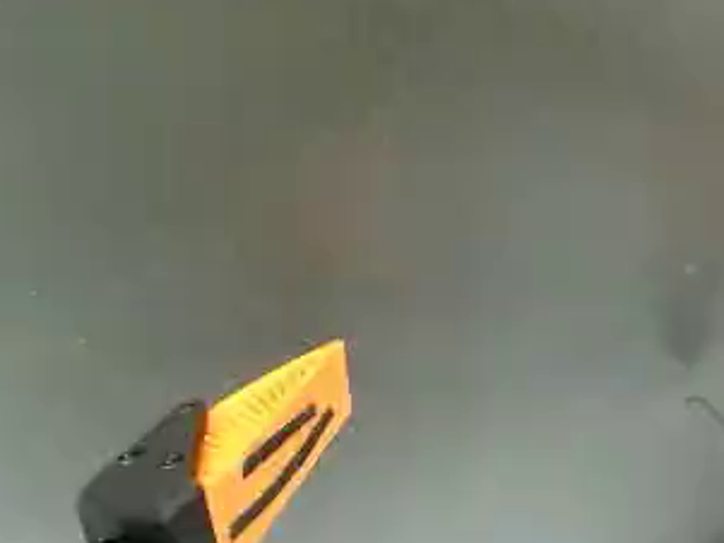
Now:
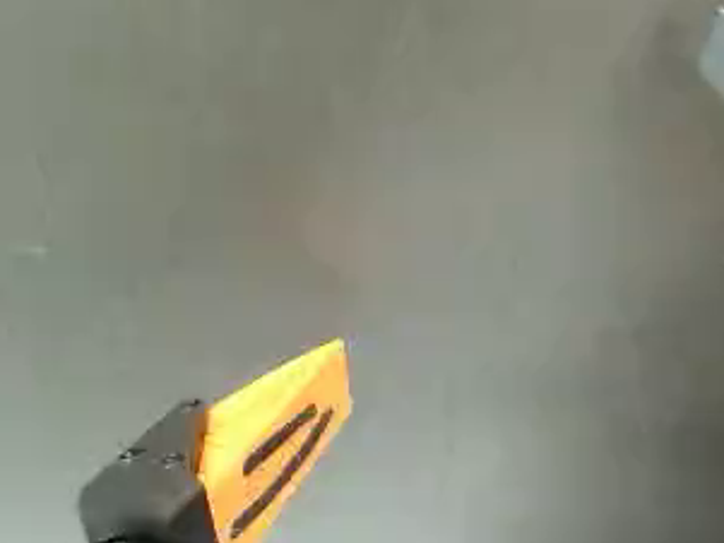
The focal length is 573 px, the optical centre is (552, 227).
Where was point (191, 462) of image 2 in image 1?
on the gripper
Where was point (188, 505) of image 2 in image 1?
on the gripper
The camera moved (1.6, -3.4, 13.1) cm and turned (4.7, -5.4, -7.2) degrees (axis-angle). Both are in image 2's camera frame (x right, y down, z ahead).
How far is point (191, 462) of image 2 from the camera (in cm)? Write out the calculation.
In image 1: it moves with the camera, so can't triangulate
Depth ≈ 12.2 cm
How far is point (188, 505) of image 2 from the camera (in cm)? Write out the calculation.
In image 1: it moves with the camera, so can't triangulate
Depth ≈ 11.2 cm
